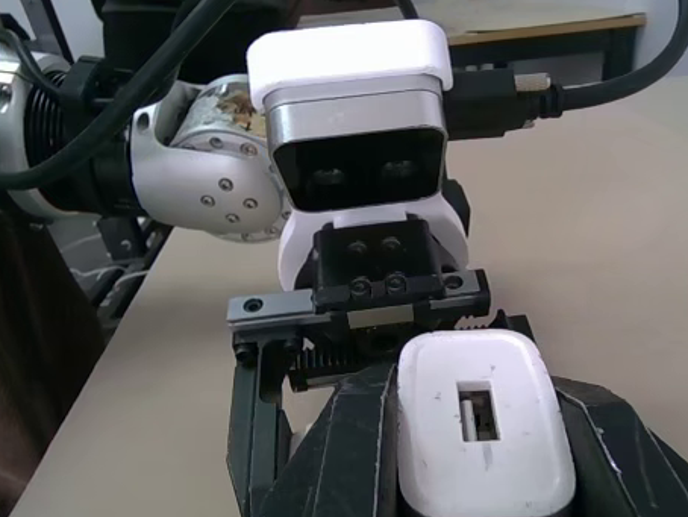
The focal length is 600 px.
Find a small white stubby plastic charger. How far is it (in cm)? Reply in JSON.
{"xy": [484, 451], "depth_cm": 7.6}
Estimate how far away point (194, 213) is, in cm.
24.9
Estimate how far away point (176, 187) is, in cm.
23.9
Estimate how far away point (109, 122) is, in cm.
16.3
